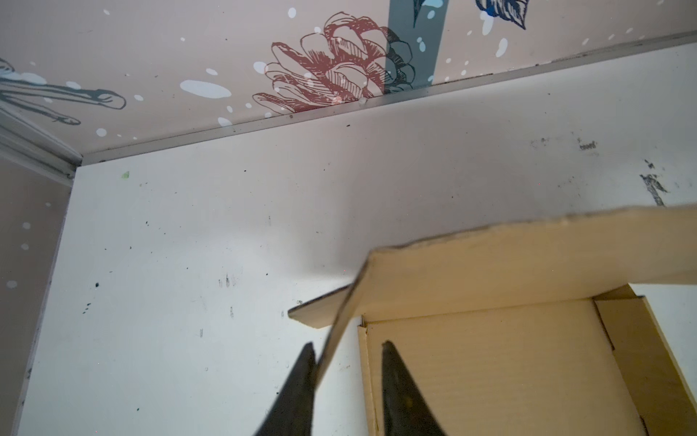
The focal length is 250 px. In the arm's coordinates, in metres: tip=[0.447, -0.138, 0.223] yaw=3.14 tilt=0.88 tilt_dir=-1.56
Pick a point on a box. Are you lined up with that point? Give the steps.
Box: pixel (514, 318)
Where the gripper would land if it went straight down: (351, 335)
Offset right in the image ≈ 0.187 m
Offset up in the image ≈ 0.016 m
Image right, in the arm's axes = (cos(yaw), sin(yaw)) = (cos(3.14), sin(3.14)) = (-1.000, 0.002)
Image up, in the arm's axes = (-sin(yaw), cos(yaw)) = (-0.002, -1.000)
Move = offset right * image right + offset up * image up = 0.187 * (-1.000, 0.002) + 0.016 * (-0.002, -1.000) = (-0.187, -0.016) m
Target = tip + move = (0.447, -0.138) + (-0.187, -0.016) = (0.260, -0.154) m
Distance to move = sqrt((-0.187)^2 + (-0.016)^2) = 0.188 m
Lined up (within 0.02 m)? 0.188 >= 0.02, so no
